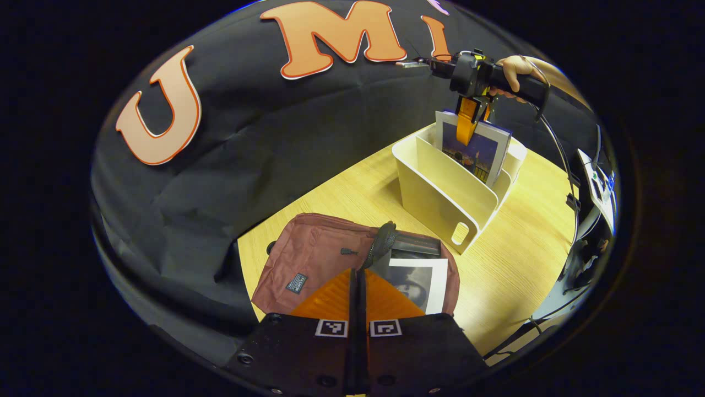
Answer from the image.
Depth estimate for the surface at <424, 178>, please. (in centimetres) 30.1 centimetres
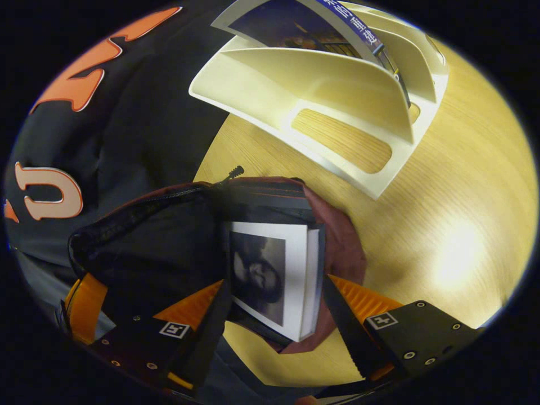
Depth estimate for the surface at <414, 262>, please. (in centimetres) 13.9 centimetres
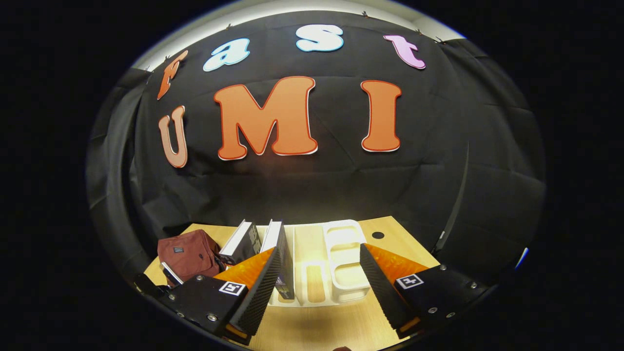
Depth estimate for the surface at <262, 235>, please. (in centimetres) 41.9 centimetres
